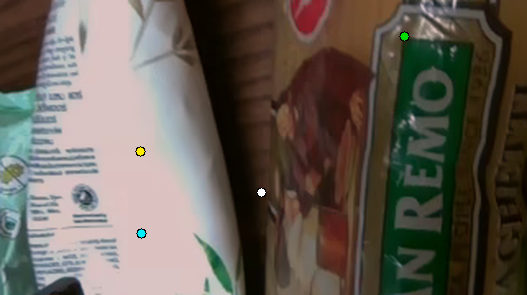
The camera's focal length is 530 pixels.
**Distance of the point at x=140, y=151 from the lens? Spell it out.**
fifteen centimetres

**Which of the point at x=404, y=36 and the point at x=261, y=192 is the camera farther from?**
the point at x=261, y=192

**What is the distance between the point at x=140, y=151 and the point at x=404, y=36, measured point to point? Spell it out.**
eight centimetres

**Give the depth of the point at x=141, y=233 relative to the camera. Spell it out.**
fifteen centimetres

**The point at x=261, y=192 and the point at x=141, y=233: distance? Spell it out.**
four centimetres

